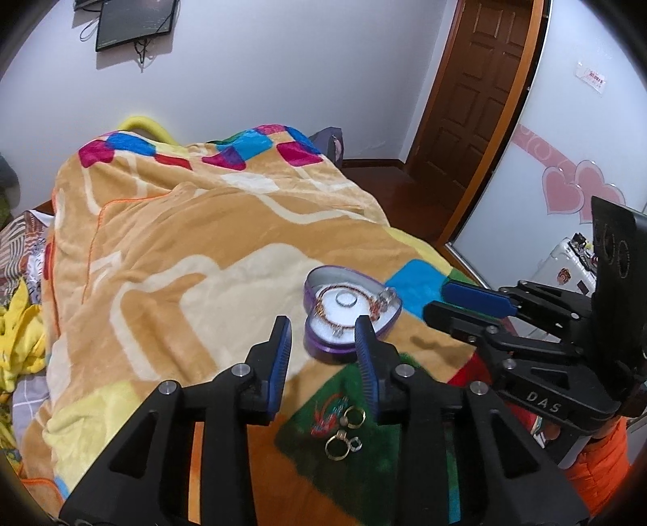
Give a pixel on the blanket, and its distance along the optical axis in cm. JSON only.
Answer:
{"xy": [194, 250], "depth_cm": 26.2}

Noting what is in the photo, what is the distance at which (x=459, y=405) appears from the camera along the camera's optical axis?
2.42 inches

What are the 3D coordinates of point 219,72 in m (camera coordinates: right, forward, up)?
(-0.536, 0.926, 0.969)

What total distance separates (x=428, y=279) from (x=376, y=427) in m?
0.207

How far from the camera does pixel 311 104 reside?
1350 mm

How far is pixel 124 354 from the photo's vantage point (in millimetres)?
162

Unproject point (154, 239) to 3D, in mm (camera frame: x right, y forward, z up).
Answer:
(-210, 258, 27)

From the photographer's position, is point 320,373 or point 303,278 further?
point 303,278

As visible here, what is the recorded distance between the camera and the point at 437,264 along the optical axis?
1.140 feet

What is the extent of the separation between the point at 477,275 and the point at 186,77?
1829mm

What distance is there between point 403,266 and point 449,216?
1713 mm

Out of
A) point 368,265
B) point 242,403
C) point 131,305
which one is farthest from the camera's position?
point 368,265

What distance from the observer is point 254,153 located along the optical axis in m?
0.635

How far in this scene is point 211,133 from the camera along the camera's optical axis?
1.164 meters

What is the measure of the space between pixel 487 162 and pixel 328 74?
1062 millimetres

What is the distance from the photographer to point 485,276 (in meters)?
1.111

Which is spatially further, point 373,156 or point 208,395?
point 373,156

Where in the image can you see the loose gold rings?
(344, 439)

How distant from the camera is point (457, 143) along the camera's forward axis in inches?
61.41
